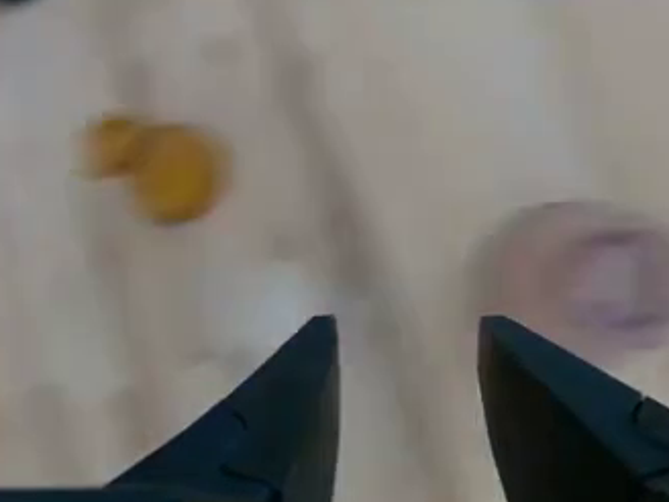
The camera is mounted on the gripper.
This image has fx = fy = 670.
end effector lateral offset to the pink holder @ 606,268: 14.0 cm right
the pink holder @ 606,268 depth along approach from the gripper tips: 27.8 cm
